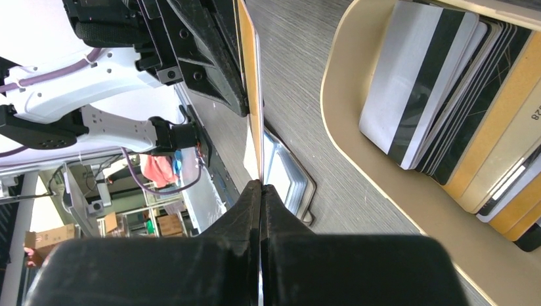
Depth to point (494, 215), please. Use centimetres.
14.0 centimetres.
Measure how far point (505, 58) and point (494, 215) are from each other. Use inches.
2.9 inches.
